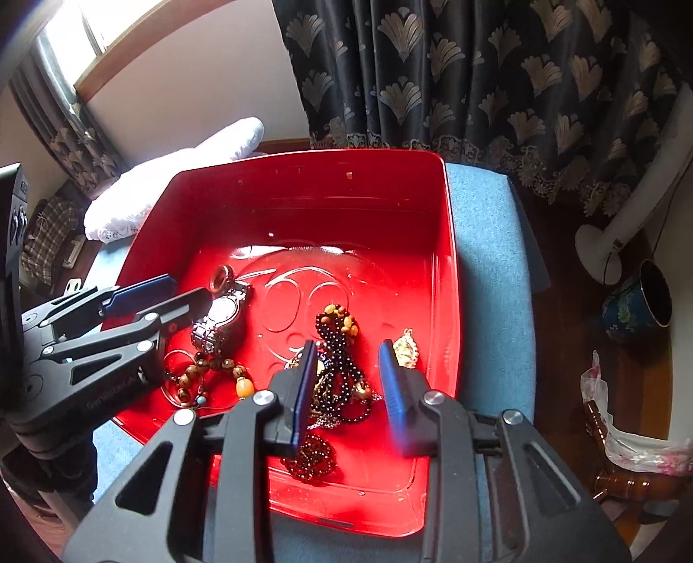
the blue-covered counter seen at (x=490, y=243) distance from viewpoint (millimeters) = 198
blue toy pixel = not in frame
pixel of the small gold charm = (x=406, y=347)
